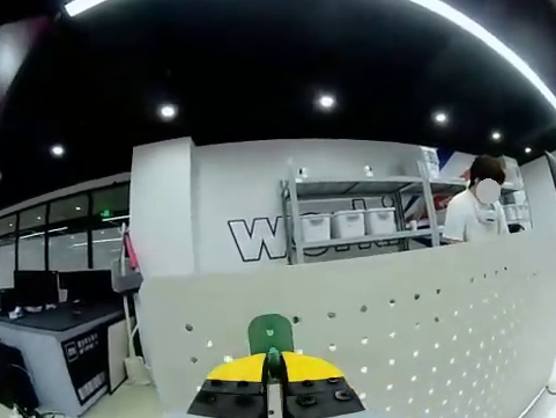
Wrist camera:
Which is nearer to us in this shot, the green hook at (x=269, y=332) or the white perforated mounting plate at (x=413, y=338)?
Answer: green hook
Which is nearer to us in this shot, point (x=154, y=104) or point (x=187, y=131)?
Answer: point (x=154, y=104)
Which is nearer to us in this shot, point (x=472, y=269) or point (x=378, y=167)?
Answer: point (x=472, y=269)
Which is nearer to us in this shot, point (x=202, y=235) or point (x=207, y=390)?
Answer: point (x=207, y=390)
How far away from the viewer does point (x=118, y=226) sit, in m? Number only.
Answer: 2.8
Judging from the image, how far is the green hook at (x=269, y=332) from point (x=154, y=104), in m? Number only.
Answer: 2.8
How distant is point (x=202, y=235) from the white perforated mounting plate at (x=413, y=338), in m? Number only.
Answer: 2.6
